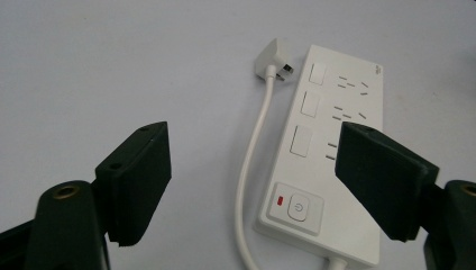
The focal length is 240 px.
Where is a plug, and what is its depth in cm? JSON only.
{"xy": [272, 62], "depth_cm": 24.9}
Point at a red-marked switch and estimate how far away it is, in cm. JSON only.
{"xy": [298, 209], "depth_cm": 17.2}
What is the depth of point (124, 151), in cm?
8.0
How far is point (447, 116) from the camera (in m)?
0.272
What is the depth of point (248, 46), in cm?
30.1
